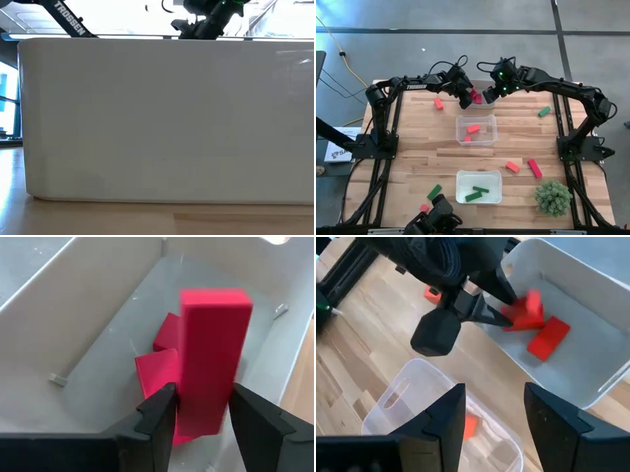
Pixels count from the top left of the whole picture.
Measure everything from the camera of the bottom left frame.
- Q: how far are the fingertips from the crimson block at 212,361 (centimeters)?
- 3.1 cm
